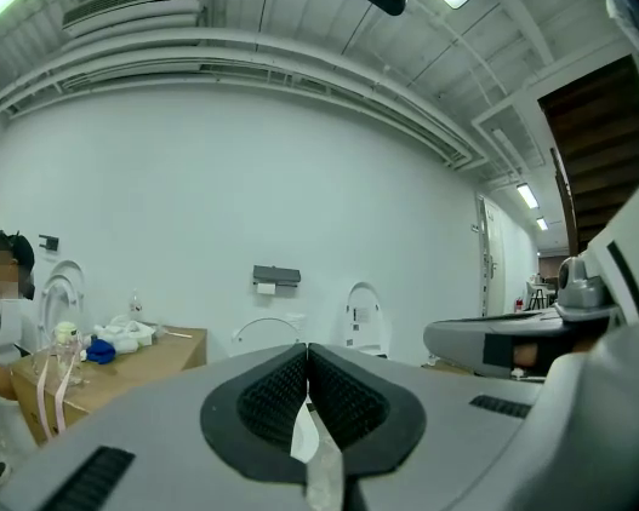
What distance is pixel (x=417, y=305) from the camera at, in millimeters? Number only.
1567
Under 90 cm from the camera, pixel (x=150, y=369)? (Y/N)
Y
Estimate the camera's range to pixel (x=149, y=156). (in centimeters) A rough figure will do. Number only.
85
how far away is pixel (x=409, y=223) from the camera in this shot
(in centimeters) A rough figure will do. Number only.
161
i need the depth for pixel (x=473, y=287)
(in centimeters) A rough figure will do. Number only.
200
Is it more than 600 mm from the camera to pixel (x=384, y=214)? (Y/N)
Y
